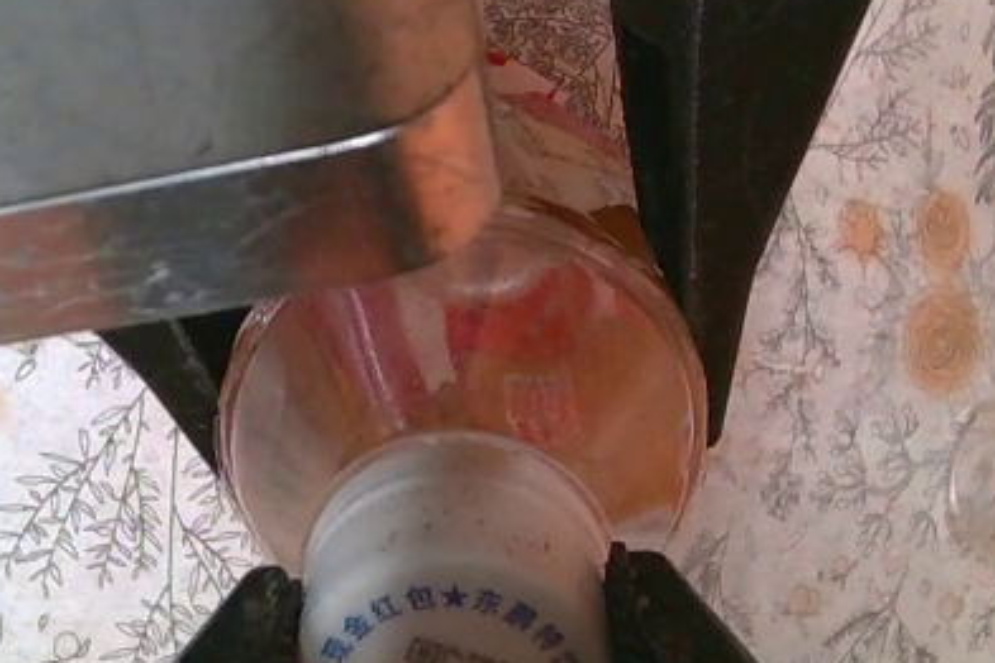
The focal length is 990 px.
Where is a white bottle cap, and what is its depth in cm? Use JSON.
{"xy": [454, 633], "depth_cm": 8.6}
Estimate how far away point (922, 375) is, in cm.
34.9
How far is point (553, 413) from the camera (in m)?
0.120
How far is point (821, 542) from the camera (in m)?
0.333
